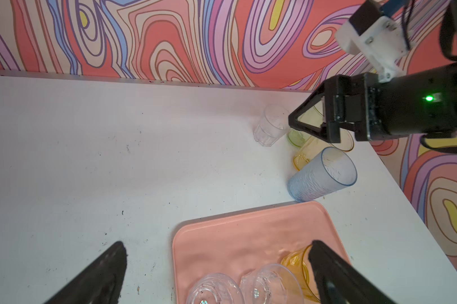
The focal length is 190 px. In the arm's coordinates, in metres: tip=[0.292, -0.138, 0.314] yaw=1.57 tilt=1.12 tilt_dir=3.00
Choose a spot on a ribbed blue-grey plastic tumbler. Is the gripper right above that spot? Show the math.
Ribbed blue-grey plastic tumbler: pixel (322, 177)
Where the gripper would land: (169, 281)
Error right in the picture ≈ 0.271 m
Error up in the picture ≈ 0.161 m
Picture right, in the arm's axes = (cos(yaw), sin(yaw)) = (cos(1.57), sin(1.57)) = (0.001, 1.000)
Picture up, in the arm's axes = (-sin(yaw), cos(yaw)) = (-1.000, 0.001)
Move = error right * picture right + error up * picture up = 0.271 * (0.001, 1.000) + 0.161 * (-1.000, 0.001) = (-0.161, 0.271) m
New position = tip + move = (0.292, -0.138) + (-0.161, 0.271) = (0.131, 0.133) m
Distance to move = sqrt((-0.161)^2 + 0.271^2) = 0.315 m
Lined up (within 0.02 m)? 0.315 >= 0.02, so no
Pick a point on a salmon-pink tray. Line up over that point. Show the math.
Salmon-pink tray: pixel (228, 245)
Where the gripper would land: (169, 281)
Error right in the picture ≈ 0.108 m
Error up in the picture ≈ 0.057 m
Picture right, in the arm's axes = (cos(yaw), sin(yaw)) = (cos(1.57), sin(1.57)) = (0.001, 1.000)
Picture up, in the arm's axes = (-sin(yaw), cos(yaw)) = (-1.000, 0.001)
Move = error right * picture right + error up * picture up = 0.108 * (0.001, 1.000) + 0.057 * (-1.000, 0.001) = (-0.057, 0.108) m
New position = tip + move = (0.292, -0.138) + (-0.057, 0.108) = (0.235, -0.030) m
Distance to move = sqrt((-0.057)^2 + 0.108^2) = 0.122 m
Lined up before moving (within 0.02 m)? 0.122 >= 0.02, so no
